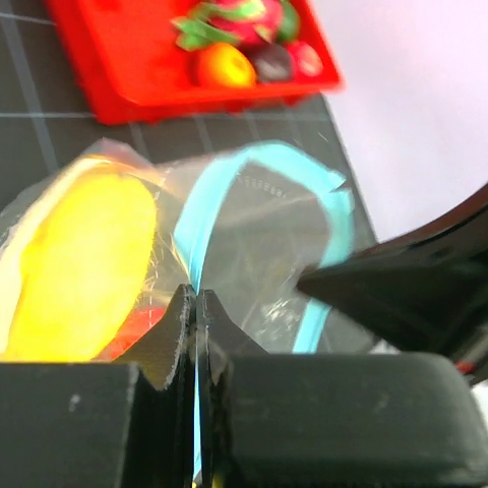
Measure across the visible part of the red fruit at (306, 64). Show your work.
True size ≈ 5.6 cm
Opposite edges: (300, 42), (310, 78)
Apparent size = √((310 − 300)² + (78 − 42)²) = 37 px
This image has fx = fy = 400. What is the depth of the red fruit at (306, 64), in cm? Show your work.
Depth = focal length × true size / apparent size = 400 × 5.6 / 37 = 60.5 cm
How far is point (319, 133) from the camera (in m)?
0.714
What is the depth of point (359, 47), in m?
0.745
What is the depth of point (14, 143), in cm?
36.9
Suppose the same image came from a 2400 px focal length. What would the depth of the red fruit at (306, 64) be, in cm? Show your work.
Depth = focal length × true size / apparent size = 2400 × 5.6 / 37 = 363.2 cm
